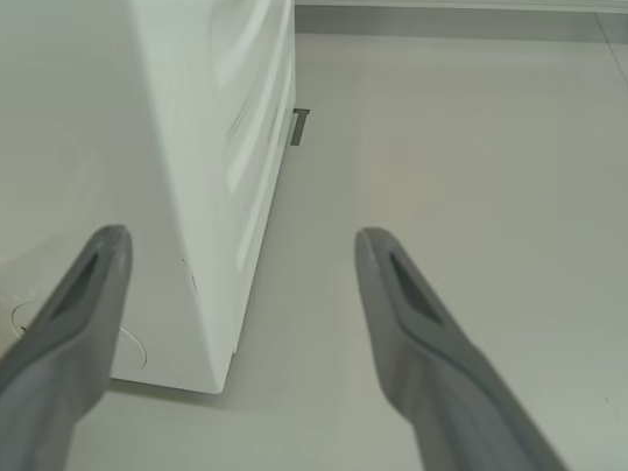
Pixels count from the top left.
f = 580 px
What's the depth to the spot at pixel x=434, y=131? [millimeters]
726
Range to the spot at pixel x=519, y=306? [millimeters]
559
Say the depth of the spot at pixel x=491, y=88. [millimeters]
791
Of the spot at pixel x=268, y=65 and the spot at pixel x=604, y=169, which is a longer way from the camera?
spot at pixel x=604, y=169
